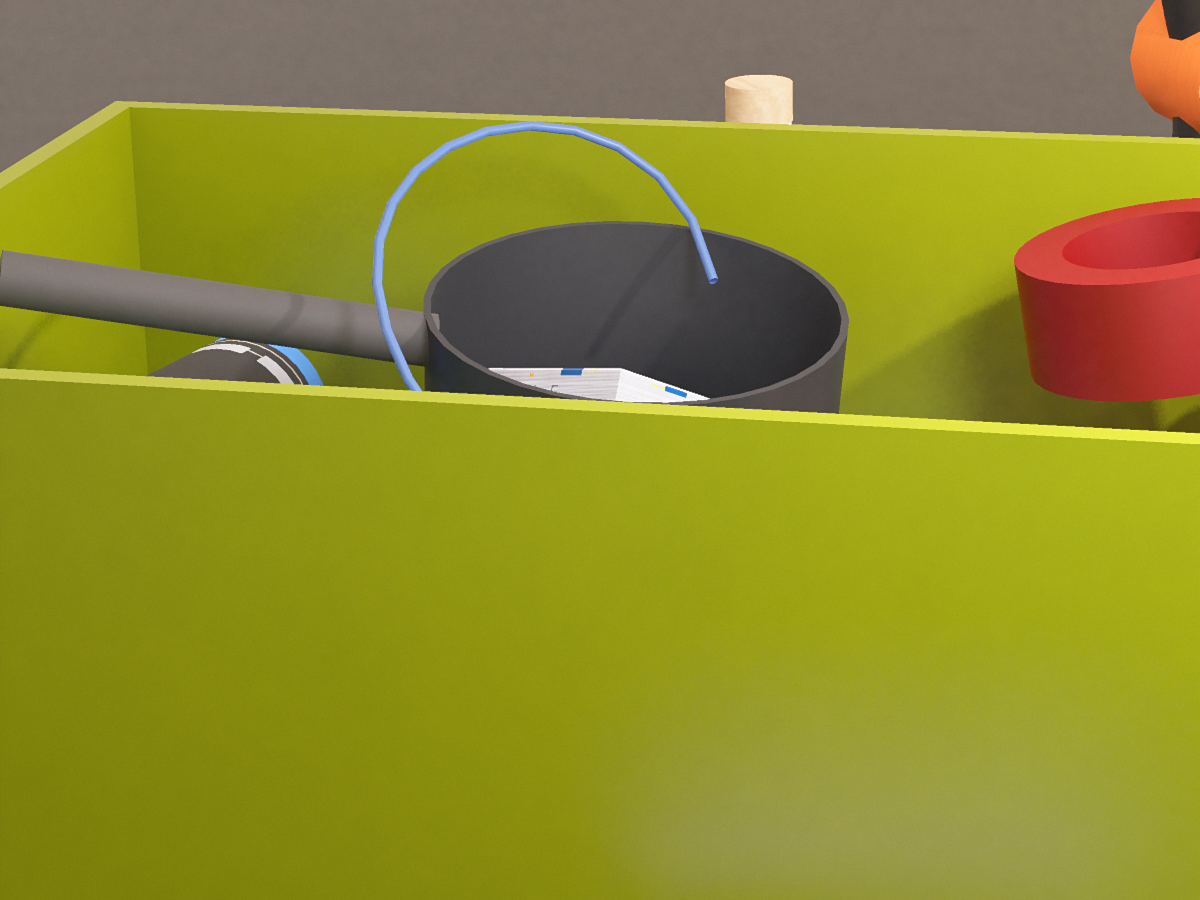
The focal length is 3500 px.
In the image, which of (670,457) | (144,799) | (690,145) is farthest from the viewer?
(690,145)

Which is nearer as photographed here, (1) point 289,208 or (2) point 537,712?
(2) point 537,712

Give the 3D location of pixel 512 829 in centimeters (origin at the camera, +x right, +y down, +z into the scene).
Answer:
(-3.0, 13.2, 121.4)

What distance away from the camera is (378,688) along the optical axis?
1.209 meters

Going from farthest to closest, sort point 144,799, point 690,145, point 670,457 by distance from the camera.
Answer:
1. point 690,145
2. point 144,799
3. point 670,457

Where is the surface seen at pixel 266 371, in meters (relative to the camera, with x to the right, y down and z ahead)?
(-0.142, -0.033, 1.490)

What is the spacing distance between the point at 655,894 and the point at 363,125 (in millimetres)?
479

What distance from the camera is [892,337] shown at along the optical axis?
5.033ft

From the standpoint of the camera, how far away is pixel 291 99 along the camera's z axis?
100.79 inches

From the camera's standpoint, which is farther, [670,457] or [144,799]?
[144,799]

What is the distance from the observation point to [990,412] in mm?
1534

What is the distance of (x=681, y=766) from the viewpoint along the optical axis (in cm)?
119.0

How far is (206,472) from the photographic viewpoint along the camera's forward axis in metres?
1.198

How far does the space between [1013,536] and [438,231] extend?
1.635 ft

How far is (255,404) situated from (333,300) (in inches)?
7.78

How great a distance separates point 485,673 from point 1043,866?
0.199 m

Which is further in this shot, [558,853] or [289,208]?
[289,208]

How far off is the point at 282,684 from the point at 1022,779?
10.17 inches

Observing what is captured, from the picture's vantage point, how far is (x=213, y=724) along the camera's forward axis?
4.034 feet

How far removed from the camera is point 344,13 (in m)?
2.845

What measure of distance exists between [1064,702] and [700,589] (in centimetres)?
12.6

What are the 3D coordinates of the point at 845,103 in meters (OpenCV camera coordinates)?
(0.176, -0.248, 2.505)

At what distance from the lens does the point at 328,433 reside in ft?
3.879
